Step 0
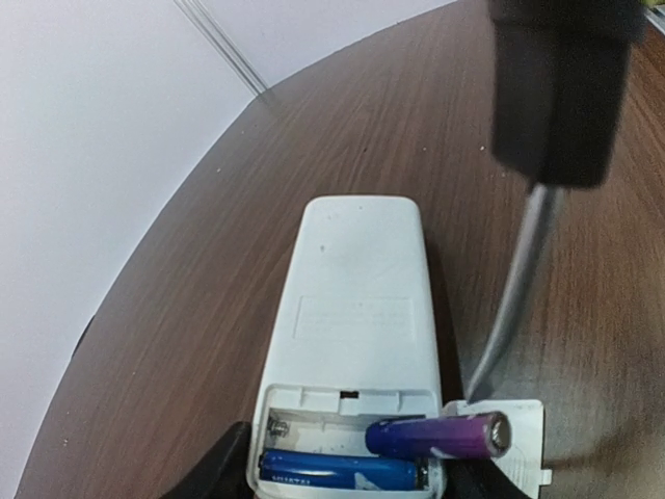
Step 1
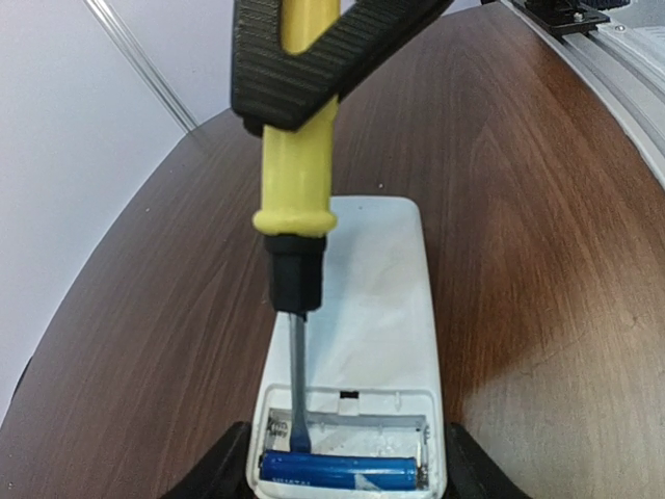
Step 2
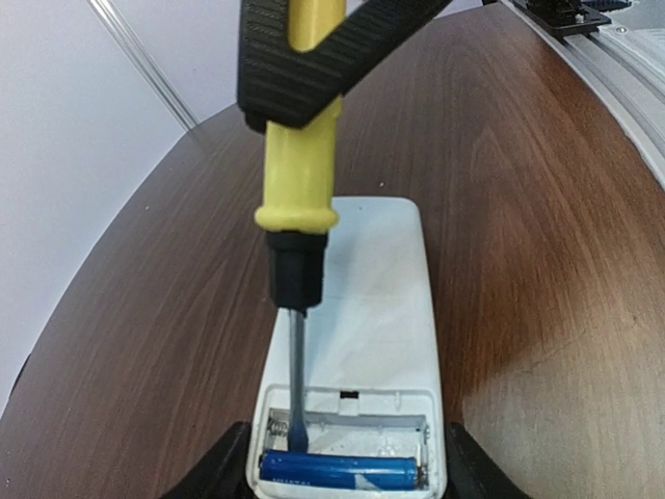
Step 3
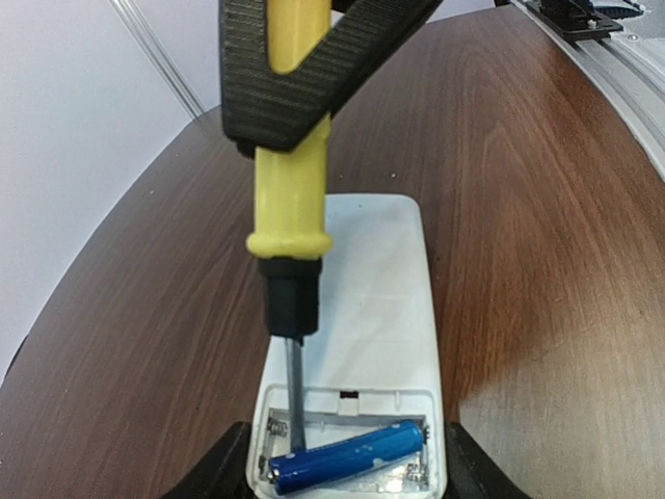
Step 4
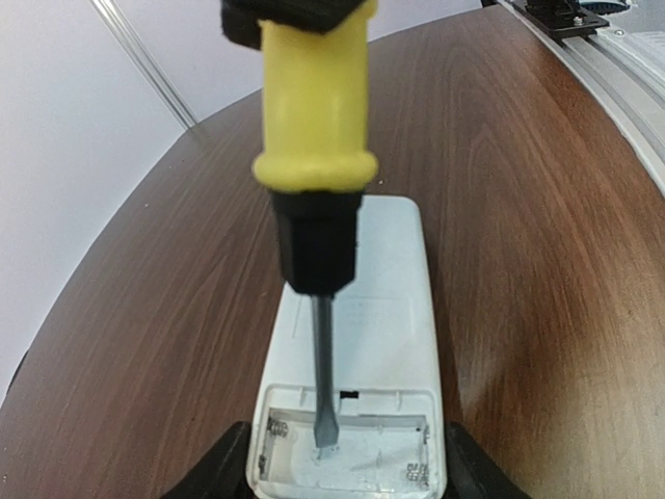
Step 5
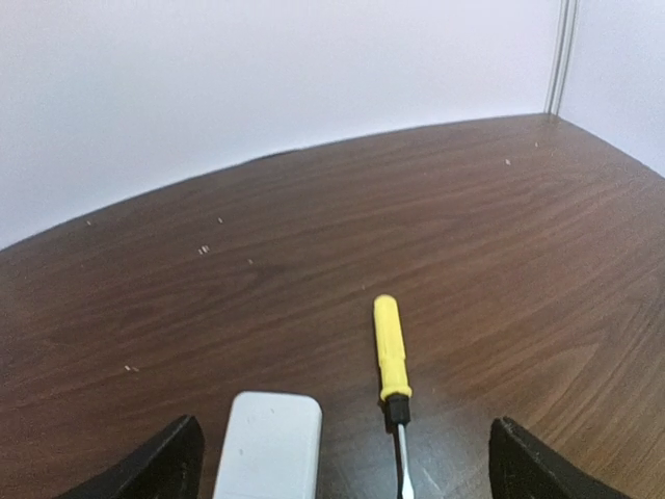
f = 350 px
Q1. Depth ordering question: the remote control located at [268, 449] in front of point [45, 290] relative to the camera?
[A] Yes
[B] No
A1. [A]

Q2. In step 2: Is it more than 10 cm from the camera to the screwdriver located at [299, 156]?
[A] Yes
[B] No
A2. [B]

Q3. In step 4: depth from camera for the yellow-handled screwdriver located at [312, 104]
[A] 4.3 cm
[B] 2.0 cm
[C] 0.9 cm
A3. [A]

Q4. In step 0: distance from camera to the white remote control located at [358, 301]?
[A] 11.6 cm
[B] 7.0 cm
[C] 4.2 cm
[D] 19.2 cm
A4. [A]

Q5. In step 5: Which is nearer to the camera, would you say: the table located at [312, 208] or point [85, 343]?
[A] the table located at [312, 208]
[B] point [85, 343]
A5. [B]

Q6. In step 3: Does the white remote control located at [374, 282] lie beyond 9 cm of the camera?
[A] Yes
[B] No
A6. [A]

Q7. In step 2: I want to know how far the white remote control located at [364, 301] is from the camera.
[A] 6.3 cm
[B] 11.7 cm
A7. [B]

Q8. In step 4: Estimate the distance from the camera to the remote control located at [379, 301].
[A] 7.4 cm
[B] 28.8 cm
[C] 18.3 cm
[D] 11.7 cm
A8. [D]

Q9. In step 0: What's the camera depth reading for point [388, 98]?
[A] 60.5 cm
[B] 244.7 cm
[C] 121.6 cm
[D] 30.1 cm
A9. [D]

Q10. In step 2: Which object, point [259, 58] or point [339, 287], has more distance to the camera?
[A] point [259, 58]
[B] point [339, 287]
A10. [B]

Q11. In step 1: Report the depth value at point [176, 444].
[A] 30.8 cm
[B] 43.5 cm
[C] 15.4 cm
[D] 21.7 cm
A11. [C]

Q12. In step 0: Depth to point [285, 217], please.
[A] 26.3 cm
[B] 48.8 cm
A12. [A]

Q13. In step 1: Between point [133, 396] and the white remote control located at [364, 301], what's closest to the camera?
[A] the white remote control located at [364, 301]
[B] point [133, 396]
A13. [A]

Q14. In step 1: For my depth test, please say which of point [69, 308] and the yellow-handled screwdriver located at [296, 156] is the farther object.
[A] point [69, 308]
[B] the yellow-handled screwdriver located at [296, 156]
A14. [A]

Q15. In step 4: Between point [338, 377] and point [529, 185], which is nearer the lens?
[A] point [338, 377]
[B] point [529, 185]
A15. [A]

